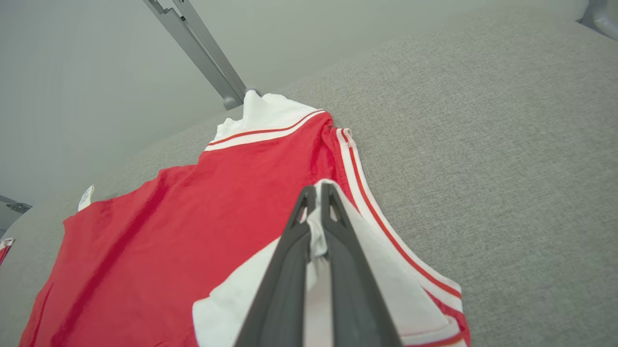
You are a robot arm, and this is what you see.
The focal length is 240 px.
Input: Which is closer to the camera if you compare the metal post at 203,53 and pixel 459,102? Tell me briefly.
Output: I'd say pixel 459,102.
Input: Which has more distance from the camera: pixel 254,110 or pixel 77,22? Tell me briefly.
Output: Pixel 77,22 is deeper.
Input: Distance of pixel 202,91 from the lens? Give it in inches. Tell me briefly.
Output: Approximately 25.3 inches.
Input: Is pixel 256,180 out past 20 inches from the camera? Reply YES or NO.
Output: NO
Input: Range to pixel 73,231? Give it in inches. Tell me briefly.
Output: Looks like 12.1 inches.
Input: Determine the distance from the metal post at 203,53 to pixel 422,264. Give it in inches. Tell me briefly.
Output: That's roughly 24.9 inches.
